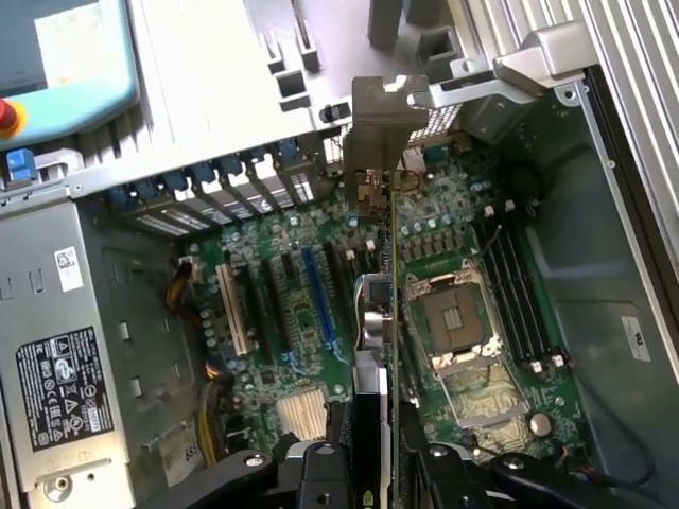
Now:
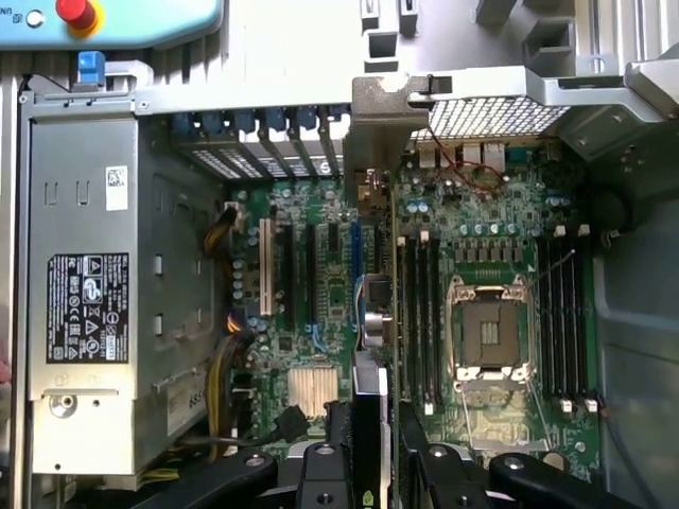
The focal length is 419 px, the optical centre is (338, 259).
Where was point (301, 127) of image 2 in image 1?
[230, 175]
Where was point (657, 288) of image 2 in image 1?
[578, 241]
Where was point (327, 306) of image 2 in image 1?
[298, 332]
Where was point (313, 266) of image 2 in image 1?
[276, 298]
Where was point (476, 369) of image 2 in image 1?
[449, 355]
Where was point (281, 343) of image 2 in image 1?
[264, 377]
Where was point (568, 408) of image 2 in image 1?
[538, 369]
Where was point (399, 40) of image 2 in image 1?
[306, 76]
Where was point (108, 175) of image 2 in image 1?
[58, 259]
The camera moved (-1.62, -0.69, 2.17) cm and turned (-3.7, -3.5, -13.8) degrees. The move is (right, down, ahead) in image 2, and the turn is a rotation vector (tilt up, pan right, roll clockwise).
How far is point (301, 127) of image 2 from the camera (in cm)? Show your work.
Match in image 1: (230, 175)
Lens distortion: small
Without the rotation = (230, 175) rotated by (3.7, 3.5, 13.8) degrees = (281, 127)
Disparity in x = 281 - 301 = -20 px
Pixels from centre = 281 - 338 = -57 px
Depth = (focal length × move right - pixels from centre × move ahead) / disparity = (419 × (-1.62) - (-57) × 2.17) / (-20) = (-678.78 - (-123.69)) / (-20) = -555.09 / (-20) = 27.8 cm
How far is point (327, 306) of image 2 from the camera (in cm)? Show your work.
Match in image 1: (298, 332)
Lens distortion: small
Without the rotation = (298, 332) rotated by (3.7, 3.5, 13.8) degrees = (311, 296)
Disparity in x = 311 - 327 = -16 px
Pixels from centre = 311 - 338 = -27 px
Depth = (focal length × move right - pixels from centre × move ahead) / disparity = (419 × (-1.62) - (-27) × 2.17) / (-16) = (-678.78 - (-58.59)) / (-16) = -620.19 / (-16) = 38.8 cm
